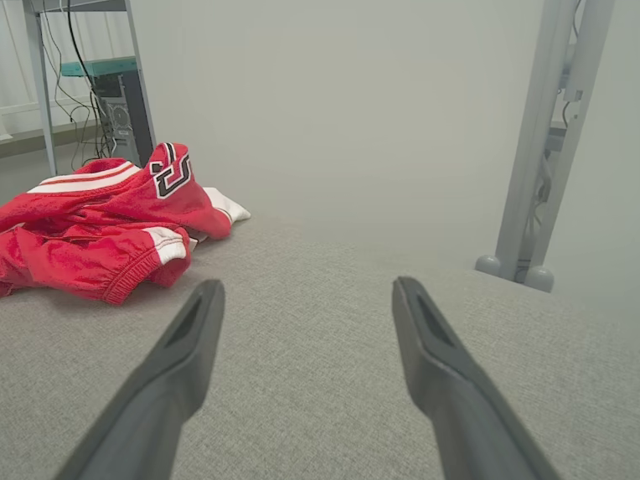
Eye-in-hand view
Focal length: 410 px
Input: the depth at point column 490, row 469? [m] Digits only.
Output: 0.061
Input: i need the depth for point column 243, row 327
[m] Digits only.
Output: 0.303
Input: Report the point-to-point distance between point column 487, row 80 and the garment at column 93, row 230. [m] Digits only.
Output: 0.544
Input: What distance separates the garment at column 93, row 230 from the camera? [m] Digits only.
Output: 0.373
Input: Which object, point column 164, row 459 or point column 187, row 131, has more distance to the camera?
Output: point column 187, row 131
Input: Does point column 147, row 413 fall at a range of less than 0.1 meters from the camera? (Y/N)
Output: Y
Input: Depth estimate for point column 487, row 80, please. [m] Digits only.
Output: 0.599
